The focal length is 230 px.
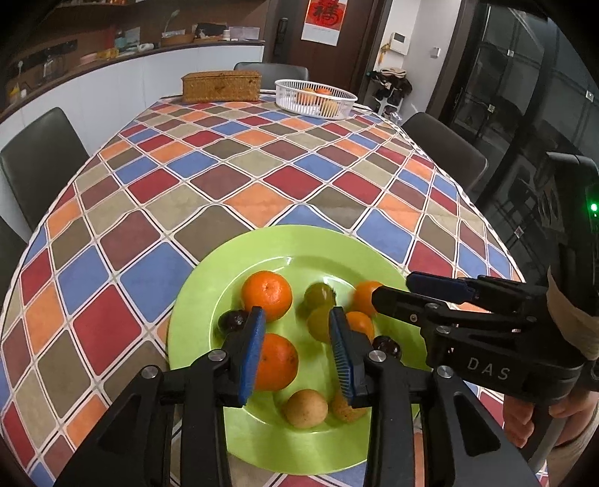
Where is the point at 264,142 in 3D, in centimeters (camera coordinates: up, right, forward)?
(21.4, -6.3, 39.9)

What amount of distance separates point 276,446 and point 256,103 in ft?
2.515

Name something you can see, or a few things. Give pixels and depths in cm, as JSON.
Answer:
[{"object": "white basket", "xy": [315, 99], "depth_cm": 52.5}, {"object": "blurred green tomato", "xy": [320, 324], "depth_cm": 15.7}, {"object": "wicker box", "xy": [221, 86], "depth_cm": 53.9}, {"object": "green plate", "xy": [262, 255], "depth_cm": 21.1}]

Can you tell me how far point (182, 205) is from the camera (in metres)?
0.257

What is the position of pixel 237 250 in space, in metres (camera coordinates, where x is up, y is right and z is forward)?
(0.004, -0.054, 0.204)

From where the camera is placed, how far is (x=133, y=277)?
7.29 inches

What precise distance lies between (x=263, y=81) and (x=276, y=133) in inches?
25.29

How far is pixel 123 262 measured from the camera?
192 millimetres

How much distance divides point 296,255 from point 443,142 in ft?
2.065

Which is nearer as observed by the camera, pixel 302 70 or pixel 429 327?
pixel 429 327

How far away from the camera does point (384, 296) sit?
14.2 cm

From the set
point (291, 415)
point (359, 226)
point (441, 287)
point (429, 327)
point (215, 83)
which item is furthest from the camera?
point (215, 83)

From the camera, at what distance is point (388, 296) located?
0.139 metres

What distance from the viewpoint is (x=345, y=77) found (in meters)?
1.686

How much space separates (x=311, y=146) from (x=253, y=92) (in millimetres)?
377

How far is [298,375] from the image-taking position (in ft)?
0.516

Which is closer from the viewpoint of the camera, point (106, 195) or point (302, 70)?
point (106, 195)

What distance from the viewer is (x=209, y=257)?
0.627 ft
